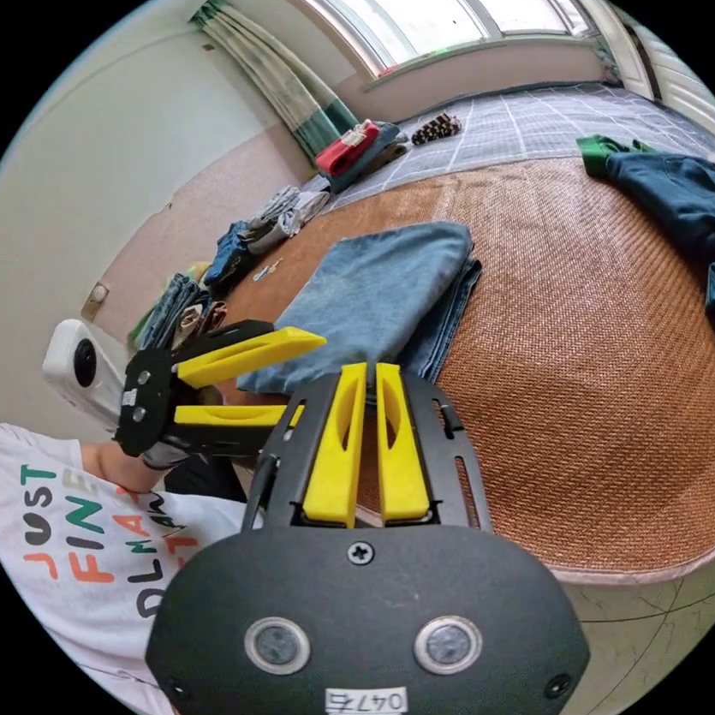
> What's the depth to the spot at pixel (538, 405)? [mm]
I'd say 213 mm.
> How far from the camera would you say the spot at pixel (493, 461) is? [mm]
Depth: 218 mm.
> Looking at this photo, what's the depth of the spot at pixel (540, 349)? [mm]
It's roughly 239 mm from the lens.
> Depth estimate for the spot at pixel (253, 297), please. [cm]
That's 87.6 cm.
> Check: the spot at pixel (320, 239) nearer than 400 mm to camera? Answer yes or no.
No.
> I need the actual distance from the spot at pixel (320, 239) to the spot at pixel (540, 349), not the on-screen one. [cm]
About 77.4 cm.
